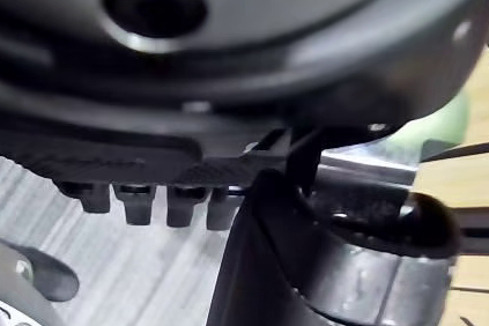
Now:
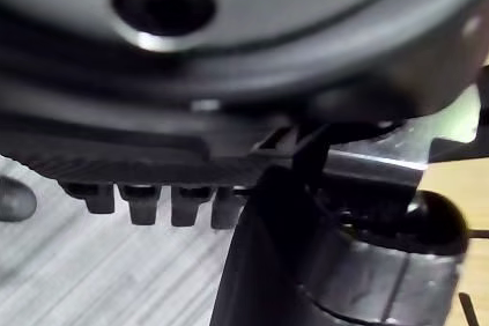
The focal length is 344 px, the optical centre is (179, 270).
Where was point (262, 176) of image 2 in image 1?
on the gripper
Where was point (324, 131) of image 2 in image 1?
on the gripper
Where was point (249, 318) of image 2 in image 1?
on the gripper
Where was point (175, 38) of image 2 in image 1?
moved
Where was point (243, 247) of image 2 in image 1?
on the gripper
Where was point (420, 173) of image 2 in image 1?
on the gripper
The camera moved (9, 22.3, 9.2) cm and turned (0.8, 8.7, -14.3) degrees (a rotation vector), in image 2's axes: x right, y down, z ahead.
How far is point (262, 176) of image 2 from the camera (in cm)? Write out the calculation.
In image 1: it moves with the camera, so can't triangulate
Estimated depth ≈ 6.7 cm
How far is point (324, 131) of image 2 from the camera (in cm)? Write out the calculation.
In image 1: it moves with the camera, so can't triangulate
Estimated depth ≈ 5.2 cm
